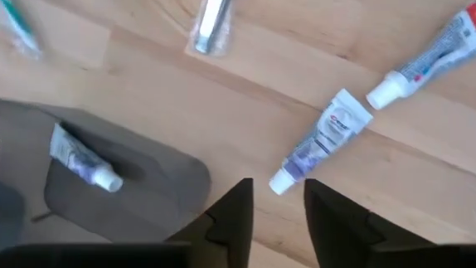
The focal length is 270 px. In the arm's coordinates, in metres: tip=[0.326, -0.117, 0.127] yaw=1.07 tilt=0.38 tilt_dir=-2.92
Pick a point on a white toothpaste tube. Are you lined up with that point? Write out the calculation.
White toothpaste tube: at (322, 139)
Spot straight below the gripper: (304, 160)
Error right in the image: about 0.014 m
Error up in the image: about 0.017 m
Image right, in the arm's axes = (cos(yaw), sin(yaw)) = (cos(1.07), sin(1.07)) = (0.480, 0.877)
Image up, in the arm's axes = (-sin(yaw), cos(yaw)) = (-0.877, 0.480)
Move = error right * image right + error up * image up = 0.014 * (0.480, 0.877) + 0.017 * (-0.877, 0.480) = (-0.008, 0.020) m
Goal = tip + move = (0.326, -0.117) + (-0.008, 0.020) = (0.318, -0.097) m
Distance to move = sqrt((-0.008)^2 + 0.020^2) = 0.022 m
Lined up (within 0.02 m)? 0.022 >= 0.02, so no
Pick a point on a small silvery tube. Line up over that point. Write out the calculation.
Small silvery tube: at (212, 18)
Spot straight below the gripper: (304, 160)
Error right in the image: about -0.079 m
Error up in the image: about 0.122 m
Image right, in the arm's axes = (cos(yaw), sin(yaw)) = (cos(1.07), sin(1.07)) = (0.480, 0.877)
Image up, in the arm's axes = (-sin(yaw), cos(yaw)) = (-0.877, 0.480)
Move = error right * image right + error up * image up = -0.079 * (0.480, 0.877) + 0.122 * (-0.877, 0.480) = (-0.145, -0.011) m
Goal = tip + move = (0.326, -0.117) + (-0.145, -0.011) = (0.181, -0.128) m
Distance to move = sqrt((-0.145)^2 + (-0.011)^2) = 0.145 m
Lined up before moving (within 0.02 m)? 0.145 >= 0.02, so no
